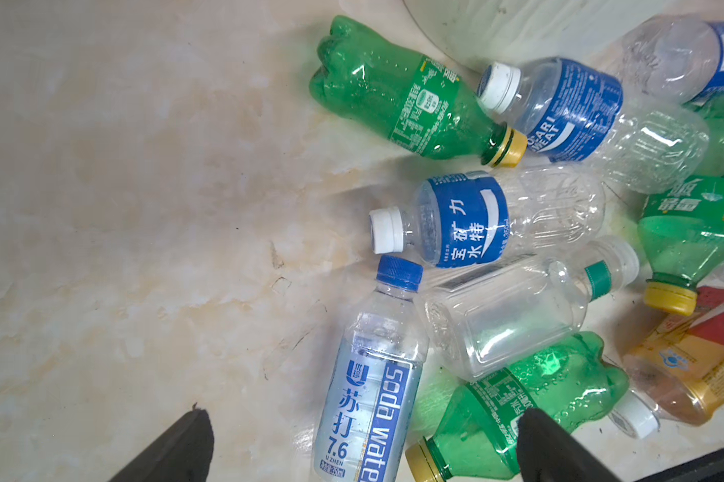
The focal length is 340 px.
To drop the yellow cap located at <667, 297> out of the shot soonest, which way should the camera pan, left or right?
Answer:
left
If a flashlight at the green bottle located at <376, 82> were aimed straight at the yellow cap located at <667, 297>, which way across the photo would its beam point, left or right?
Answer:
right
